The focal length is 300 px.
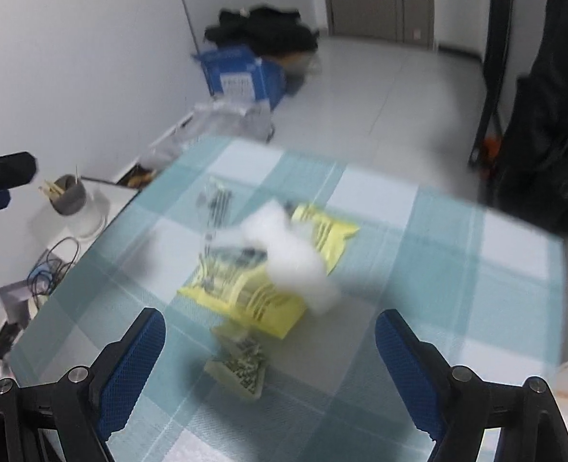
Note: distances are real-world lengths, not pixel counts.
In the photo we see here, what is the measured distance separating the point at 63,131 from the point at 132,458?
0.912m

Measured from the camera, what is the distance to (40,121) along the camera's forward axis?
599 millimetres

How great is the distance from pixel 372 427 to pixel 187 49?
4.200 ft

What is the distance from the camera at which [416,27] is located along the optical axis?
161.4cm

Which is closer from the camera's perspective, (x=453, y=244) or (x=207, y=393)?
(x=207, y=393)

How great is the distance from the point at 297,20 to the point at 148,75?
806 millimetres

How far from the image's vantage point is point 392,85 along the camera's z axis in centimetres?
129.0

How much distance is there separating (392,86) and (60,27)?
1.420 m

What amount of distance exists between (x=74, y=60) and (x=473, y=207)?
3.345 feet

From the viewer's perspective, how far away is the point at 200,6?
950 millimetres

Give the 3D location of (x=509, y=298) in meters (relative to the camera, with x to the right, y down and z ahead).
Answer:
(0.173, 0.052, 0.174)

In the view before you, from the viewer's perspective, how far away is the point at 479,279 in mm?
190

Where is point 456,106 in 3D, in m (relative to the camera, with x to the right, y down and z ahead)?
(0.807, -0.577, 1.122)

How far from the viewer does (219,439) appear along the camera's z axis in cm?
15.0

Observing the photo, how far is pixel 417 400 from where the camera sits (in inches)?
2.76

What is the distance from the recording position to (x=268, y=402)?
164 millimetres

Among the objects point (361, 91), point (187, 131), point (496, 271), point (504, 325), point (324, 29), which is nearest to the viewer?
point (504, 325)

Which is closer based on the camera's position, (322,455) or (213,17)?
(322,455)

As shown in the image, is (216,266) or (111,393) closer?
(111,393)

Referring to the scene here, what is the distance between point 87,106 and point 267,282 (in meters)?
0.915

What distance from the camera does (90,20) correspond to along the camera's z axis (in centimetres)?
59.4

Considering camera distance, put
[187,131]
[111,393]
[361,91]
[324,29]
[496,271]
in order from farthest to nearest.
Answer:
[324,29]
[361,91]
[187,131]
[496,271]
[111,393]

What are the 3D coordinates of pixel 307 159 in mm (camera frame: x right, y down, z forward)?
(24, -73, 299)
